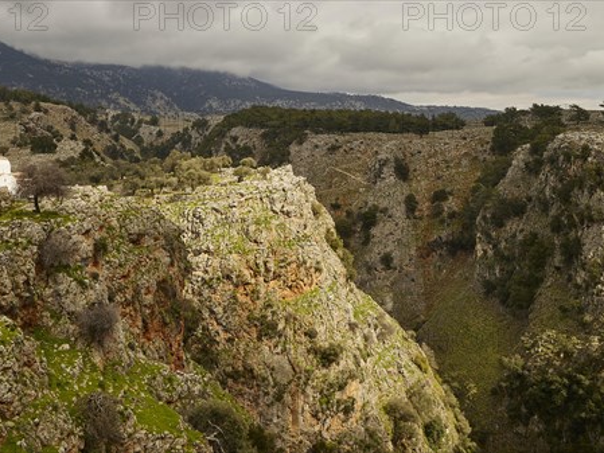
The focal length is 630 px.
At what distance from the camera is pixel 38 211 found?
34.4 meters

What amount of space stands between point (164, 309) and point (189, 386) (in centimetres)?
749

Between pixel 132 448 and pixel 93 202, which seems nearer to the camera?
pixel 132 448

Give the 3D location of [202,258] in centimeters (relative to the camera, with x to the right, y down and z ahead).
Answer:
(-825, 267, 5166)

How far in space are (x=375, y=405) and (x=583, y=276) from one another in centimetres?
3498

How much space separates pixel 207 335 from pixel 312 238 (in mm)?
15562

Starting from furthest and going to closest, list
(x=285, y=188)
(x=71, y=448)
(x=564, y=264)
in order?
1. (x=564, y=264)
2. (x=285, y=188)
3. (x=71, y=448)

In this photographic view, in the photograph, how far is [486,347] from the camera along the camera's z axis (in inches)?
3195

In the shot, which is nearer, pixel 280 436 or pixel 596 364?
pixel 280 436

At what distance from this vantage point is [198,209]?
53908mm

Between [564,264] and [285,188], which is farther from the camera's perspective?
[564,264]

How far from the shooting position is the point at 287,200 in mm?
59176

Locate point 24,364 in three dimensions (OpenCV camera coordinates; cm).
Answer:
(-1120, 560, 2480)

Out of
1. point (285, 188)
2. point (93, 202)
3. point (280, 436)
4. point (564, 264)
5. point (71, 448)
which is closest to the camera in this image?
point (71, 448)

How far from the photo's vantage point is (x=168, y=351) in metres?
40.4

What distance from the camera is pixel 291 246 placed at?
55915 mm

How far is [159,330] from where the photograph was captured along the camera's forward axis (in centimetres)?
4021

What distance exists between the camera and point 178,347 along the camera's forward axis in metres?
42.1

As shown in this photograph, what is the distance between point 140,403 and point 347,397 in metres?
26.9

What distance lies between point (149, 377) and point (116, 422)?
693 centimetres

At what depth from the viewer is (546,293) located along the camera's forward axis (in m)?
80.7

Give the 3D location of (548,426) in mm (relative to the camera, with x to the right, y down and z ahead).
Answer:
(25454, 20787, 66811)

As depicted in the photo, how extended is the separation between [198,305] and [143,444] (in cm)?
2328
